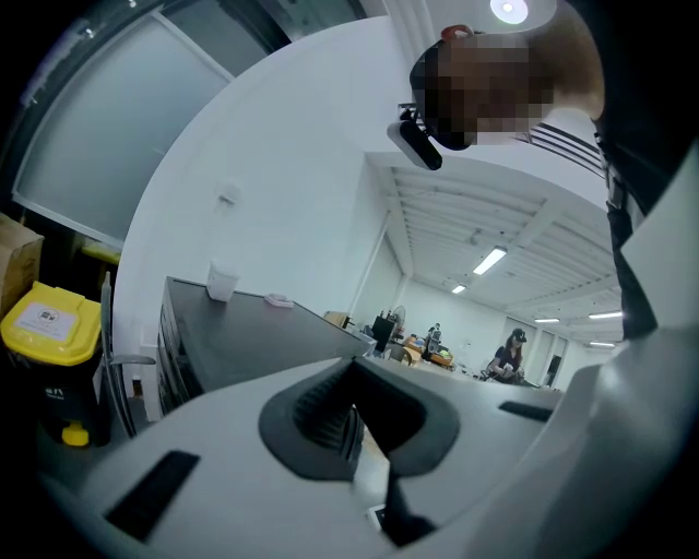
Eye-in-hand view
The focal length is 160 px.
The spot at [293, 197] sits 1.0 meters from the camera.
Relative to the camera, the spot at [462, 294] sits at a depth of 4.9 meters.
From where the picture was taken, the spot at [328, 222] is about 1.4 meters away.
